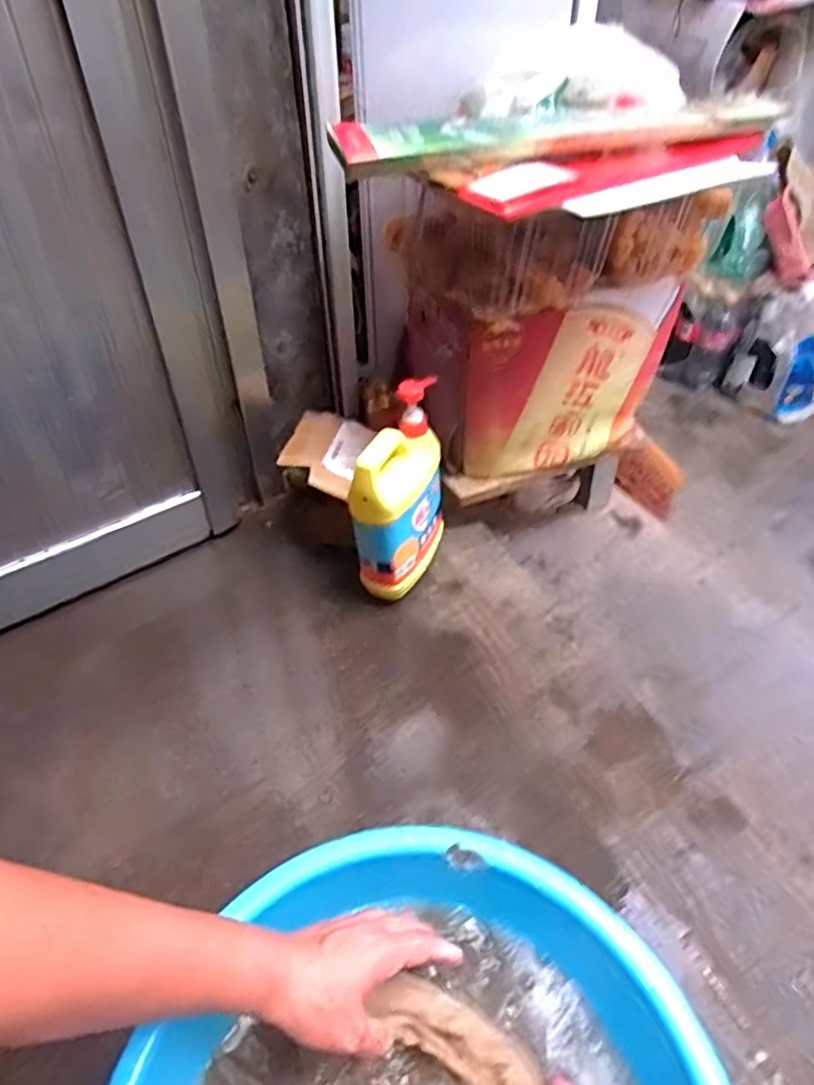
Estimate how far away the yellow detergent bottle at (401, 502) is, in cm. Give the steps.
Opposite edges: (397, 387), (404, 596)
Actual span: about 25.8 cm
Span in pixels = sqrt((404 - 397)^2 + (596 - 387)^2) = 209 px
Focal length: about 650 px
Depth = focal length * actual span / span in pixels = 650 * 25.8 / 209 = 80.2 cm
